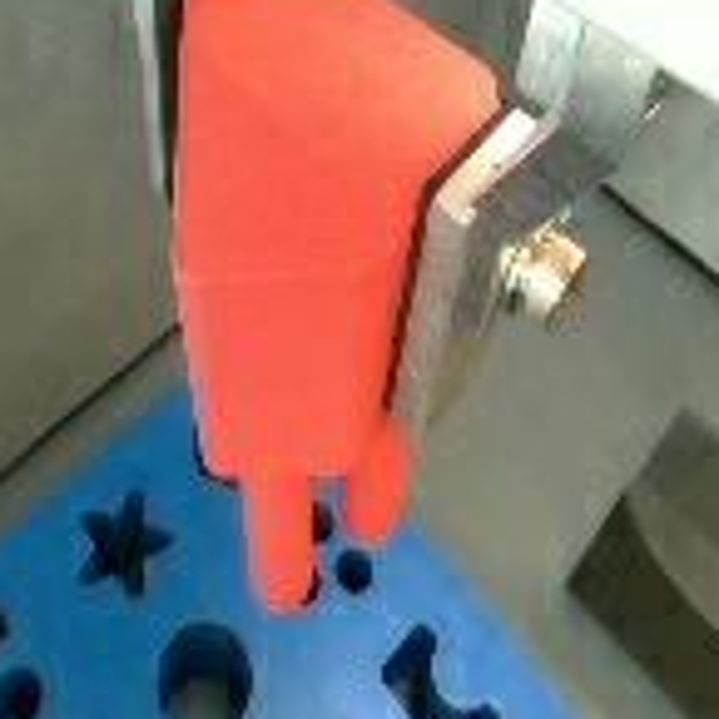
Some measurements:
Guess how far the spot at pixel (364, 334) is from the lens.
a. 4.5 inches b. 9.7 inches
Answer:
a
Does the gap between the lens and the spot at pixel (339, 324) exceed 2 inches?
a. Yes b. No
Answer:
a
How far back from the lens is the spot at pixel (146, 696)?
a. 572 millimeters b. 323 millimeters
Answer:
b
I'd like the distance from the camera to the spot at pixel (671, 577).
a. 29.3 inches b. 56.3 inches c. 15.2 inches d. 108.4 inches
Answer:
c
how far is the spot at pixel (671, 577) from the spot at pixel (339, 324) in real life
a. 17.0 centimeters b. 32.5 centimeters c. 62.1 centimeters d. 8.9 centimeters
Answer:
b
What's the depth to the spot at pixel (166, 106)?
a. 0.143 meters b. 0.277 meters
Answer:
a
